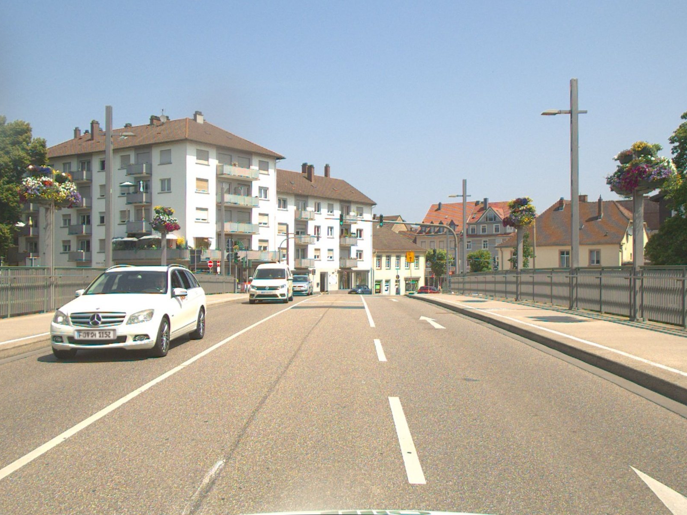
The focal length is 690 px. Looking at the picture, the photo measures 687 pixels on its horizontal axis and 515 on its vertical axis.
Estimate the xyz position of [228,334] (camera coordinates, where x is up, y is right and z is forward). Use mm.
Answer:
(-1576, -2455, 14810)

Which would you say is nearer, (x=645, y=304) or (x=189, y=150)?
(x=645, y=304)

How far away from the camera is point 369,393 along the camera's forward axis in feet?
26.1

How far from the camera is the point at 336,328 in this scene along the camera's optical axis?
1622cm

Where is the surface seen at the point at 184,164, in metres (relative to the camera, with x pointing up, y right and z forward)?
(8.94, -15.96, 69.34)

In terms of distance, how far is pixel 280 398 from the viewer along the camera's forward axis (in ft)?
24.9

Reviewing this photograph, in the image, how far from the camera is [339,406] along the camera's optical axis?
7.23 meters

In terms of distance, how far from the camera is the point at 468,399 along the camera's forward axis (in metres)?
7.70

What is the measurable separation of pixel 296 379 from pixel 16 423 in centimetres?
343

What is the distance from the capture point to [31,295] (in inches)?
759

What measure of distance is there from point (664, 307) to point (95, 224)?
6999cm

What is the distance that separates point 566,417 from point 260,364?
188 inches

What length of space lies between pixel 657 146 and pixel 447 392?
437 inches

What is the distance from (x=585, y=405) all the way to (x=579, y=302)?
15.1m

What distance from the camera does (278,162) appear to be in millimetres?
79757

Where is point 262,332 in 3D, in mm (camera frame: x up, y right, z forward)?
(-1570, -1792, 15219)

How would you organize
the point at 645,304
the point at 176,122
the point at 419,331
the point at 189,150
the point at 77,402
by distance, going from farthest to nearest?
the point at 176,122 → the point at 189,150 → the point at 645,304 → the point at 419,331 → the point at 77,402

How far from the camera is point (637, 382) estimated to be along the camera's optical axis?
29.6 ft

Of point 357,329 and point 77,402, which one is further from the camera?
point 357,329

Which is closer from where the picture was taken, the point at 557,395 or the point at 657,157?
the point at 557,395

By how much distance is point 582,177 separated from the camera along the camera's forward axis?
852 inches

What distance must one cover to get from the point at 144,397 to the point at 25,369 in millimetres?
3442

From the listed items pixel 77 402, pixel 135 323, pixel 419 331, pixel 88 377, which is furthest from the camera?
pixel 419 331
